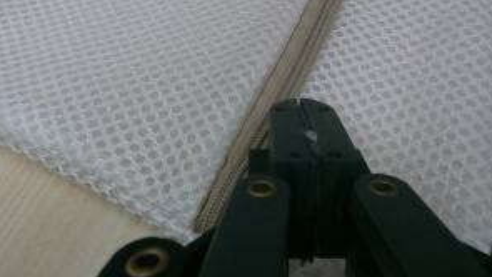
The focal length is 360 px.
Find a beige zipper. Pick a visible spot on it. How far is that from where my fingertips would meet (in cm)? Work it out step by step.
Where the fingertips would meet: at (301, 129), depth ≈ 11.4 cm
Beige zipper: at (309, 47), depth ≈ 12.3 cm
Forward = object depth - fingertip depth = 12.3 - 11.4 = 0.9 cm
Right of the fingertips ≈ 0.4 cm
Down from the fingertips ≈ -2.7 cm
Distance = sqrt(forward^2 + right^2 + down^2) = sqrt(0.9^2 + 0.4^2 + (-2.7)^2) = 2.9 cm
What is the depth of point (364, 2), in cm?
13.7
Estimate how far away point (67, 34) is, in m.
0.139
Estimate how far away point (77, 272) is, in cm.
10.0
